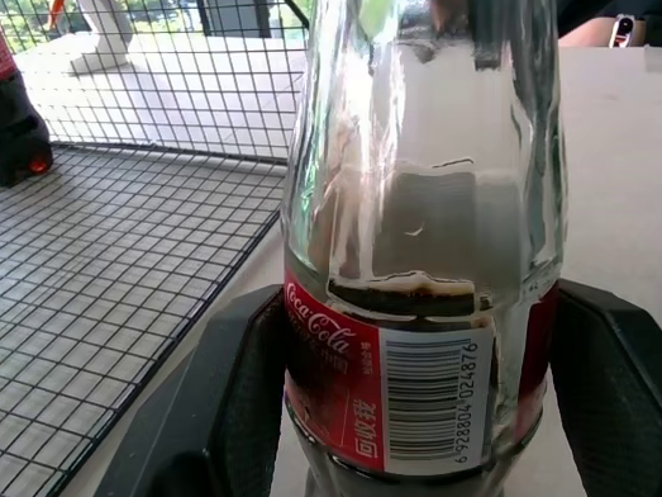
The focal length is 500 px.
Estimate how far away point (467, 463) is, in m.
0.082
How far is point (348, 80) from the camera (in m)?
0.072
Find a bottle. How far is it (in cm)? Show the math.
Pixel: (447, 351)
Endpoints: (286, 262), (561, 262)
Apparent size = 561 - 286 = 275 px
Physical size ≈ 4.3 cm
Depth = focal length * physical size / apparent size = 500 * 4.3 / 275 = 7.8 cm
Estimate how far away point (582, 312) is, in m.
0.081
